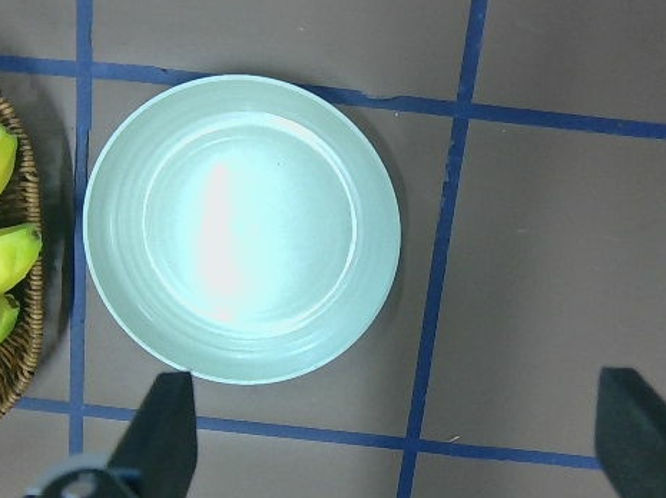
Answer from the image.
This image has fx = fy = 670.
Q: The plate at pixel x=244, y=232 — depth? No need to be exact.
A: Roughly 43cm.
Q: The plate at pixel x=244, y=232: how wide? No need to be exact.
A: I'd say 20cm.
